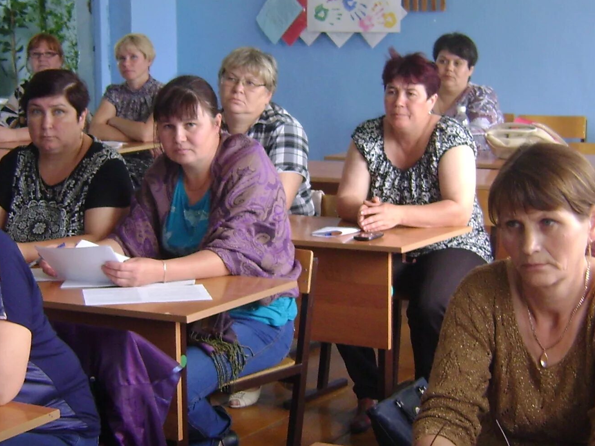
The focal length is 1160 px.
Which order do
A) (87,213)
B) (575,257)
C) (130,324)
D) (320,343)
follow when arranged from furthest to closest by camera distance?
(320,343)
(87,213)
(130,324)
(575,257)

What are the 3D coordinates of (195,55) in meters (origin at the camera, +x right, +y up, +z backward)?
(-0.73, 1.20, -8.30)

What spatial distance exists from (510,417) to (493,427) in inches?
2.0

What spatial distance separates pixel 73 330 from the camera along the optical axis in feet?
8.36

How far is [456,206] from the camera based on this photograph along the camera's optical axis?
4.05 metres

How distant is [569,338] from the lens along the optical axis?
200 centimetres

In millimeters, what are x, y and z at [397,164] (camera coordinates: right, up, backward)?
(359, 210, -4209)

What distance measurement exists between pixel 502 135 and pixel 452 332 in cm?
362

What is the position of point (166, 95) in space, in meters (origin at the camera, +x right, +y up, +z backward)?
(-0.38, 0.37, -3.38)

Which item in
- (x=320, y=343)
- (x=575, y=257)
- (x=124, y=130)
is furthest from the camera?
(x=124, y=130)

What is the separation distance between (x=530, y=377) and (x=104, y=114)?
17.1 ft

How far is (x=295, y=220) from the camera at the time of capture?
424 centimetres

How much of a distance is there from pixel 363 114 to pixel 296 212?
346 cm

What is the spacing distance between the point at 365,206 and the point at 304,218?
0.40 metres

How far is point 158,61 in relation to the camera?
8.22 metres

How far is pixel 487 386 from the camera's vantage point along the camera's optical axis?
2050 mm

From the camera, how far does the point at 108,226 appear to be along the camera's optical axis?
12.1 ft

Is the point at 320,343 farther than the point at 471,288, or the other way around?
the point at 320,343

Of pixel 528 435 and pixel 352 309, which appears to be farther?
pixel 352 309

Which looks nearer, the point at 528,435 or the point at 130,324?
the point at 528,435

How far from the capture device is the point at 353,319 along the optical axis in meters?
3.82

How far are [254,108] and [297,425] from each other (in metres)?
1.38

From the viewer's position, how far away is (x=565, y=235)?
75.7 inches
